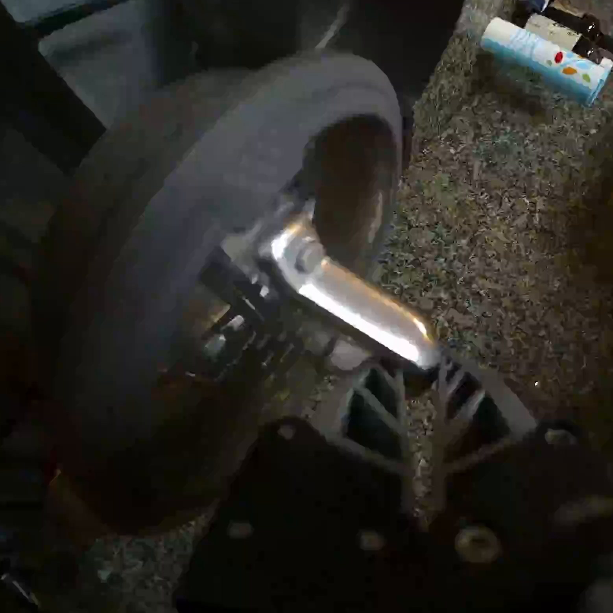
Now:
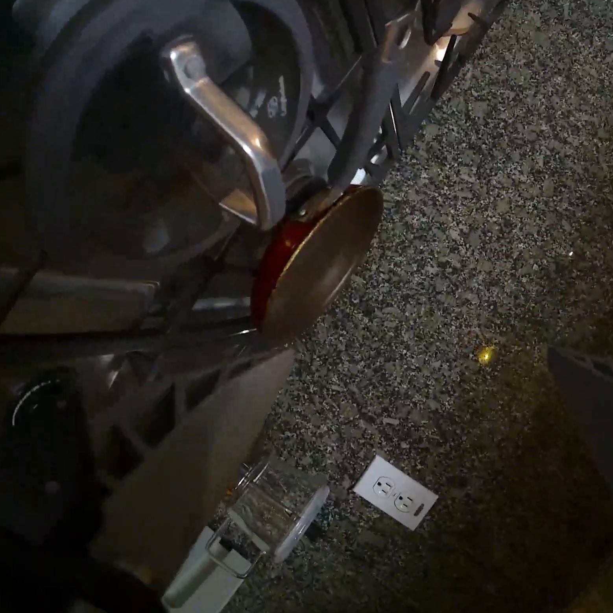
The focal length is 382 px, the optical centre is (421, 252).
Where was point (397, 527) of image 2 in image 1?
out of view
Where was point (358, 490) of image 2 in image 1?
out of view
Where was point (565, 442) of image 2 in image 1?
out of view
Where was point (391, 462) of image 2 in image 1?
out of view
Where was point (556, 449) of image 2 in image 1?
out of view
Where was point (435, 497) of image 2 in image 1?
out of view
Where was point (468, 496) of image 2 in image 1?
out of view
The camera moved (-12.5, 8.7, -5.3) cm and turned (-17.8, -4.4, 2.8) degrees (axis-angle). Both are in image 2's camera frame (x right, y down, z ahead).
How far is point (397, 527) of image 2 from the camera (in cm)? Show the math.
Same point in image 1: out of view, so can't triangulate
Estimated depth ≈ 54.2 cm
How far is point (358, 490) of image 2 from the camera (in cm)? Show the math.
Same point in image 1: out of view, so can't triangulate
Estimated depth ≈ 55.0 cm
